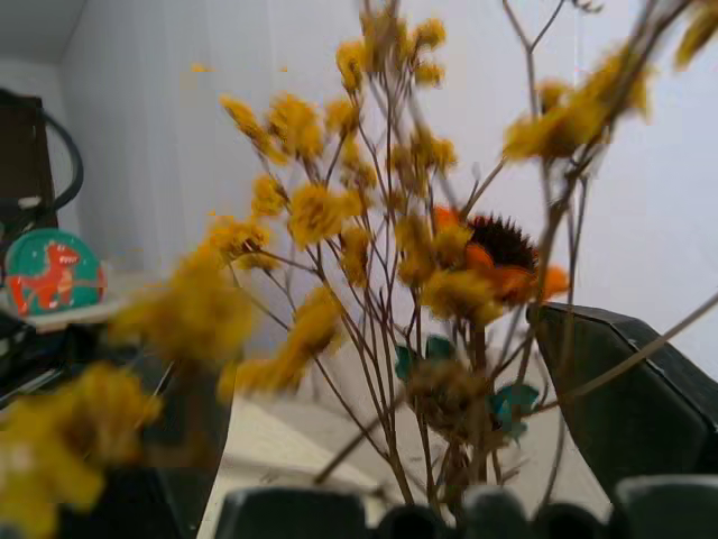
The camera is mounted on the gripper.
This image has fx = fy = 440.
Which would the camera see as farther away: the spot at <137, 395> or the spot at <489, 449>? Return JSON.
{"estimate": "spot at <489, 449>"}

Which would the camera see as farther away: the spot at <634, 295> or the spot at <101, 477>? Return JSON.
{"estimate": "spot at <634, 295>"}

Which would the camera see as farther away: the spot at <582, 395> or the spot at <57, 305>? Return JSON.
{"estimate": "spot at <57, 305>"}

I need the actual distance from the spot at <634, 201> to the spot at <137, 395>, not the on-screen one. Give it in cm. Return JSON.
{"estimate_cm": 64.0}

Checking: how far is the spot at <634, 201> from my camera right now, in cm? Return JSON.
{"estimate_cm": 56.0}

Please estimate how far the spot at <101, 477> lies from the spot at <582, 395>. Give it in cm. Return JSON.
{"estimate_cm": 8.1}

Give an estimate of the distance between the spot at <57, 305> and the spot at <634, 295>. Give it in cm. Return JSON.
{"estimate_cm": 130.4}

